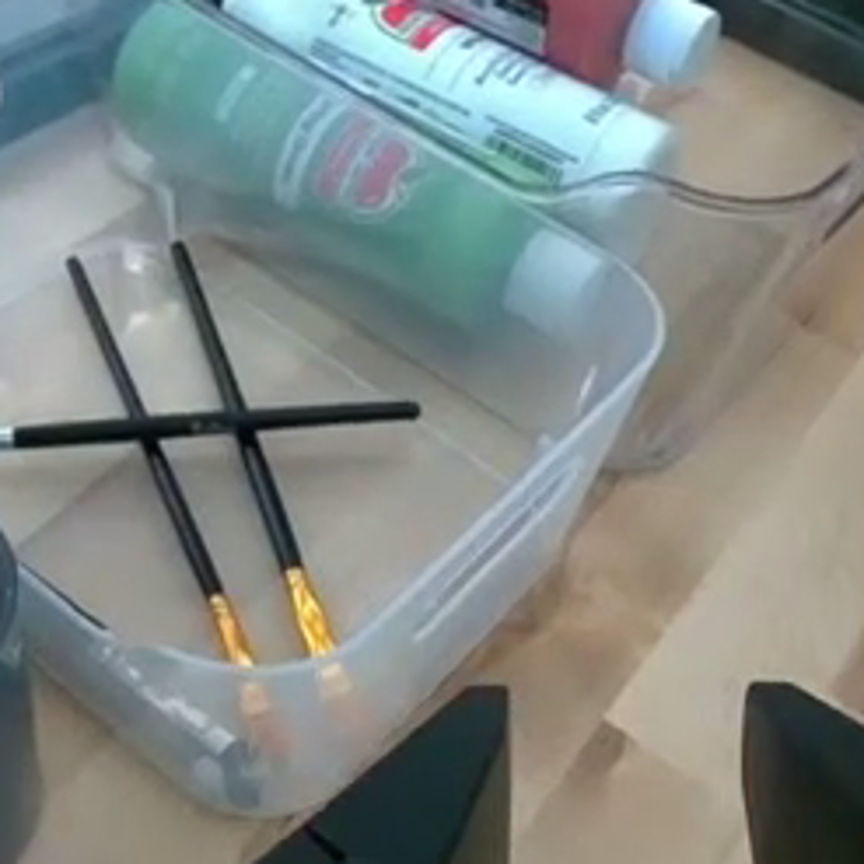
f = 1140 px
Bucketing x into two bins where bin 0 is the right half, which does the green tube fall in, column 1 or column 0?
Answer:
column 1
I want a half-size crop that includes the green tube. Which half do I discard, left or right?
Answer:
right
